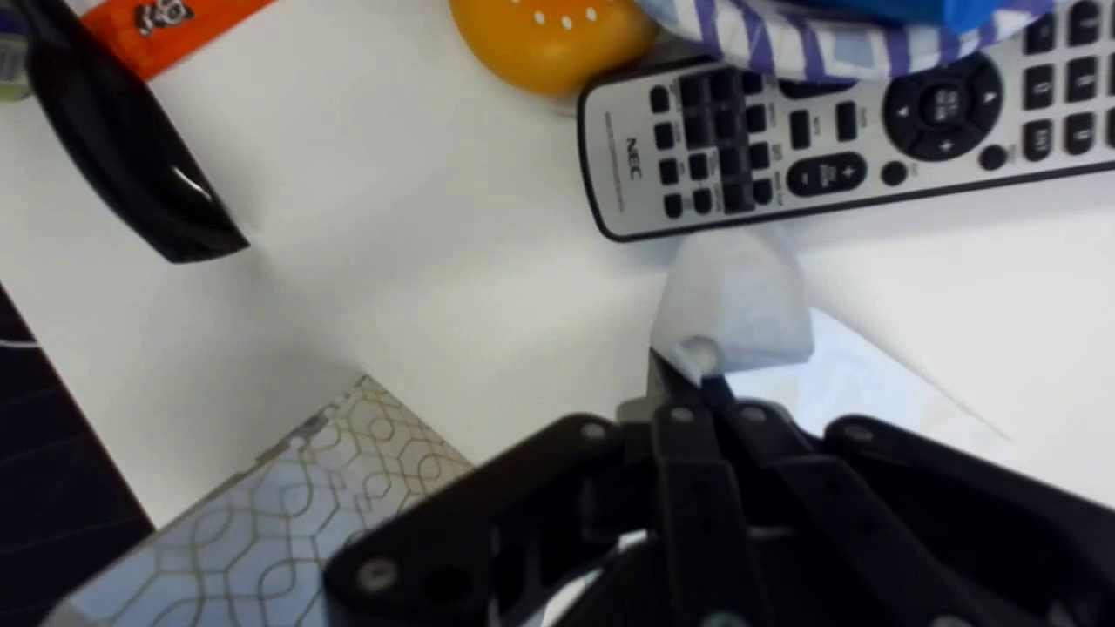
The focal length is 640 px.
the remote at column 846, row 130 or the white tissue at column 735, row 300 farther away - the remote
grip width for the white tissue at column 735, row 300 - 38 millimetres
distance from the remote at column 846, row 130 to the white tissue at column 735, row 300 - 72 millimetres
